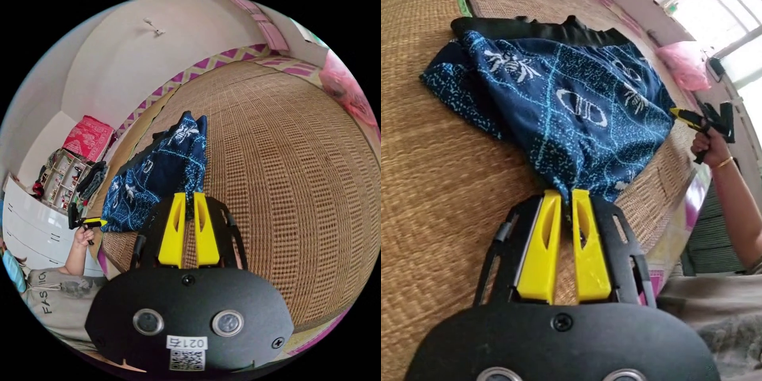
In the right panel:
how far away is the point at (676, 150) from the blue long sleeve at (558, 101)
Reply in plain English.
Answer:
The point at (676, 150) lies at a distance from the blue long sleeve at (558, 101) of about 36.2 cm.
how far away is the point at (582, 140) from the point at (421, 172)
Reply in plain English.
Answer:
The point at (582, 140) lies at a distance from the point at (421, 172) of about 17.2 cm.
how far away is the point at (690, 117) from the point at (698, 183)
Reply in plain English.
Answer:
The point at (690, 117) lies at a distance from the point at (698, 183) of about 22.1 cm.
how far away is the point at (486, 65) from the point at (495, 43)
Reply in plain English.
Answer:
The point at (486, 65) lies at a distance from the point at (495, 43) of about 6.6 cm.
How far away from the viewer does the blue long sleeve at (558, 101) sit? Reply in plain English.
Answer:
The z-distance from the camera to the blue long sleeve at (558, 101) is 21.5 cm.
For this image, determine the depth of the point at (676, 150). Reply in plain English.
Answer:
The scene depth at the point at (676, 150) is 41.9 cm.
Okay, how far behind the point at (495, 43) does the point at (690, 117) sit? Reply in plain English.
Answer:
The difference in camera distance, the point at (690, 117) minus the point at (495, 43), is 18.4 cm.
